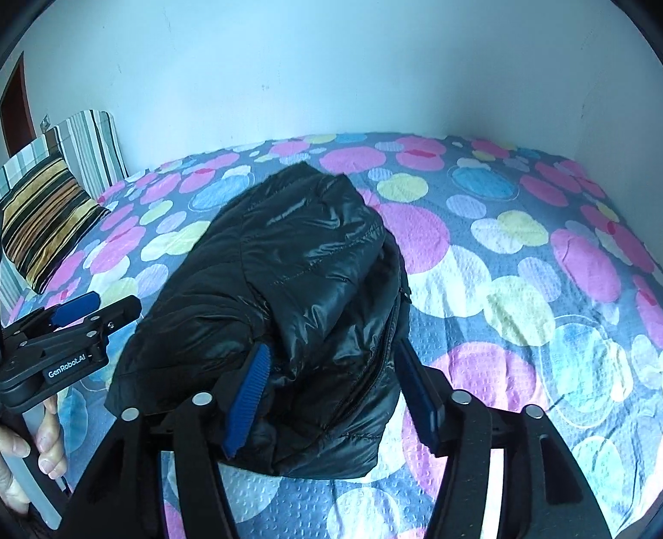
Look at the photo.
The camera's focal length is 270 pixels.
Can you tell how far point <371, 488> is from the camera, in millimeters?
Approximately 143 mm
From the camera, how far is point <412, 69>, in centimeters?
Approximately 58.5 cm
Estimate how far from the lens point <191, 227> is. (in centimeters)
Approximately 46.6 cm
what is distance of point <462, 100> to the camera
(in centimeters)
Approximately 61.4 cm
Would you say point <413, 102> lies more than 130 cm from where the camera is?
No
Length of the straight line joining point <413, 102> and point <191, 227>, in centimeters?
Approximately 70.3 cm
